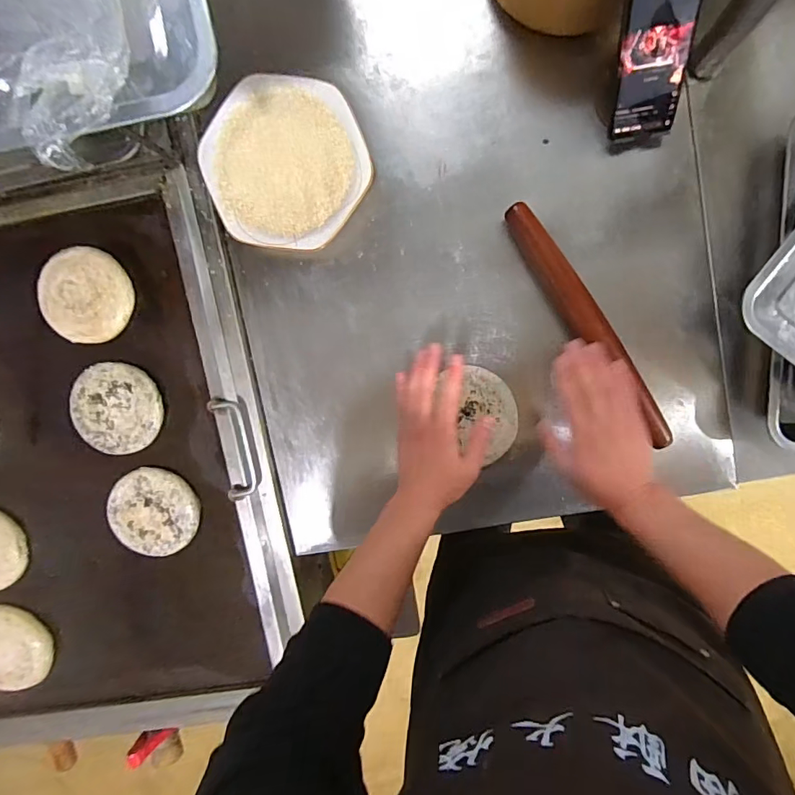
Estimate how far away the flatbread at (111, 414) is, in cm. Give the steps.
Opposite edges: (68, 409), (165, 409)
True size ~ 13.3 cm
Apparent size = 165 - 68 = 97 px
Focal length ~ 470 px
Distance = focal length * true size / apparent size = 470 * 13.3 / 97 = 64.4 cm
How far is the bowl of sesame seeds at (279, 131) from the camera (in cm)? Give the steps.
Opposite edges: (284, 75), (284, 250)
True size ~ 22.3 cm
Apparent size = 250 - 75 = 175 px
Distance = focal length * true size / apparent size = 470 * 22.3 / 175 = 59.9 cm
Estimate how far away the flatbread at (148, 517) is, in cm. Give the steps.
Opposite edges: (105, 512), (201, 512)
True size ~ 13.5 cm
Apparent size = 201 - 105 = 96 px
Distance = focal length * true size / apparent size = 470 * 13.5 / 96 = 66.1 cm
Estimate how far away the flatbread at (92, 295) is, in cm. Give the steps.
Opposite edges: (36, 293), (135, 292)
True size ~ 13.5 cm
Apparent size = sqrt((135 - 36)**2 + (293 - 292)**2) = 99 px
Distance = focal length * true size / apparent size = 470 * 13.5 / 99 = 64.1 cm
